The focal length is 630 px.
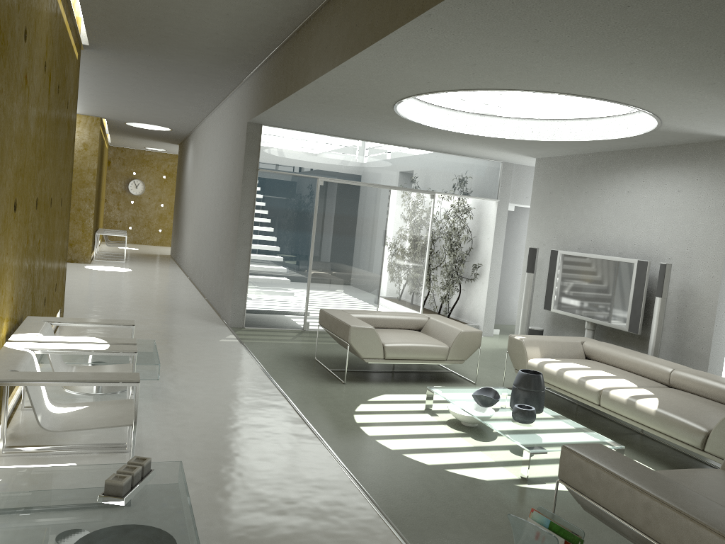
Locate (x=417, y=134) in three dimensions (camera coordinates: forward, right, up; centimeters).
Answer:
(773, 68, 169)

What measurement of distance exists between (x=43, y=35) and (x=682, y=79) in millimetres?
4368

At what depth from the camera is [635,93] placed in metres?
4.59

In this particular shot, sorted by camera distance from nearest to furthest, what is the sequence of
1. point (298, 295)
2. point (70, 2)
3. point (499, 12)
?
point (499, 12), point (70, 2), point (298, 295)

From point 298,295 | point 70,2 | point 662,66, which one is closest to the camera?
point 662,66

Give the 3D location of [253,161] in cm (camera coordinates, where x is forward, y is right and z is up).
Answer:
(823, -142, 144)

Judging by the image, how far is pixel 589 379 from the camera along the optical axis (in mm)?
5412

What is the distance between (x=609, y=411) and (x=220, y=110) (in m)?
8.06

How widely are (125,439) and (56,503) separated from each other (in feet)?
5.17

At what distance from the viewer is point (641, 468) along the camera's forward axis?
112 inches

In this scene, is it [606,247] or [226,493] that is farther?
[606,247]

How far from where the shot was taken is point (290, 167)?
841 centimetres

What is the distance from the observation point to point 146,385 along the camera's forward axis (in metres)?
5.33

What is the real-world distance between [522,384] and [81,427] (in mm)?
3212

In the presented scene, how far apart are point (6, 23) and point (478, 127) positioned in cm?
516

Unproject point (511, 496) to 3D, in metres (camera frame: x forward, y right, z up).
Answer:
(3.81, 0.90, -1.36)

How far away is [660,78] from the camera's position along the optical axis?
415cm

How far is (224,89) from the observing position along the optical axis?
30.4 ft

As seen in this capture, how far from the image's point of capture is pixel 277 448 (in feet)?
13.8

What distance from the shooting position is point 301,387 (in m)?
5.78

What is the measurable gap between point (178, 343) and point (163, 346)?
0.78ft

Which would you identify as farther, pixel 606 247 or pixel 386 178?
pixel 386 178
